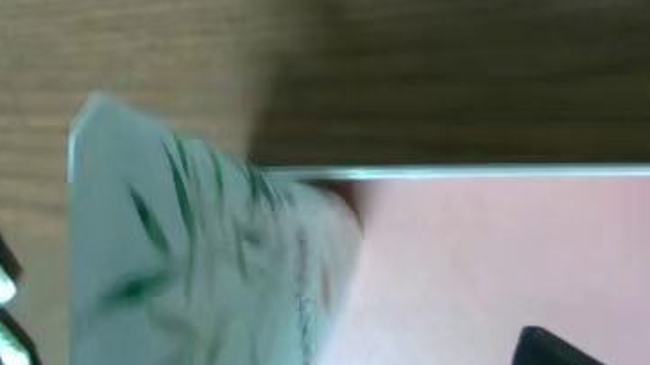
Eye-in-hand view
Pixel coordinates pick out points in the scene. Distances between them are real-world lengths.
A straight line from the point at 611,258 to the point at 641,29 would be 97 millimeters long.
The estimated depth of the point at 185,364 from the camera is 86 millimeters.
In this image, the depth of the point at 355,142 is roughly 269 millimeters.
